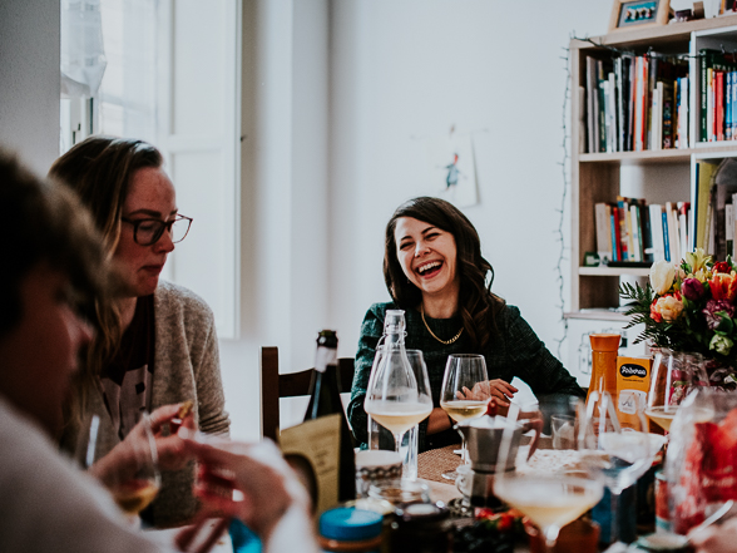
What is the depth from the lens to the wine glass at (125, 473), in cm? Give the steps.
Edge pixels: (142, 415), (142, 510)
Physical size across the view ≈ 10.4 cm
Size in pixels = 510 - 415 = 95 px
Focal length ≈ 700 px
Distance = focal length × physical size / size in pixels = 700 × 10.4 / 95 = 76.6 cm
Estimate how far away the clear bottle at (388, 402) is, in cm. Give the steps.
Edge pixels: (388, 310), (411, 478)
Physical size across the view ≈ 29.4 cm
Size in pixels = √((411 - 388)² + (478 - 310)²) = 170 px
Distance = focal length × physical size / size in pixels = 700 × 29.4 / 170 = 121.1 cm
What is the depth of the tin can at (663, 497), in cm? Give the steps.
Edge pixels: (660, 470), (663, 531)
Physical size across the view ≈ 9.0 cm
Size in pixels = √((663 - 660)² + (531 - 470)²) = 61 px
Distance = focal length × physical size / size in pixels = 700 × 9.0 / 61 = 103.3 cm
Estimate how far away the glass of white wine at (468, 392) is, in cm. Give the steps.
Edge pixels: (460, 354), (460, 422)
Physical size across the view ≈ 13.5 cm
Size in pixels = 422 - 354 = 68 px
Distance = focal length × physical size / size in pixels = 700 × 13.5 / 68 = 139.0 cm
